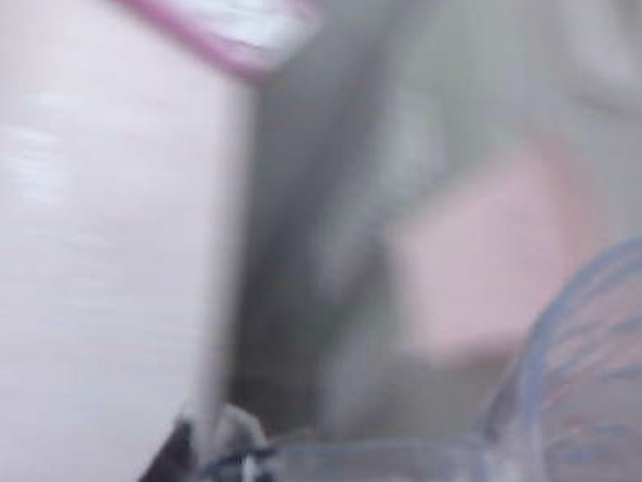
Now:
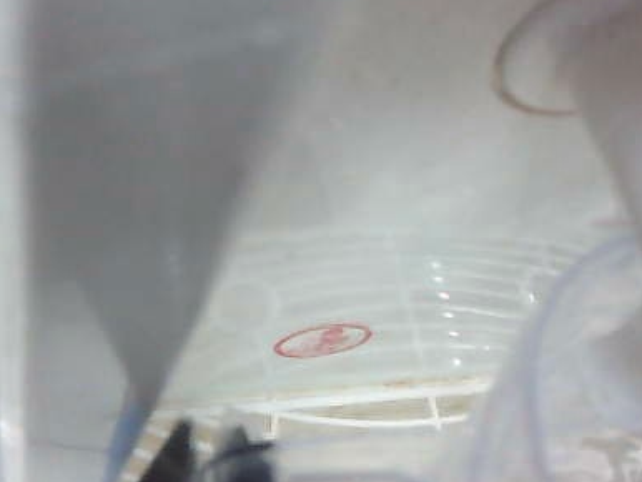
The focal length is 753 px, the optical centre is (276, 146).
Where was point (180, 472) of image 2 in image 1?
on the gripper
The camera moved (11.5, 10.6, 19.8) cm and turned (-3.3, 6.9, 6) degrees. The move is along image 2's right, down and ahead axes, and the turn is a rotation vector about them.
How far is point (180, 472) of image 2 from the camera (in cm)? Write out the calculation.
In image 1: it moves with the camera, so can't triangulate
Estimated depth ≈ 8.5 cm
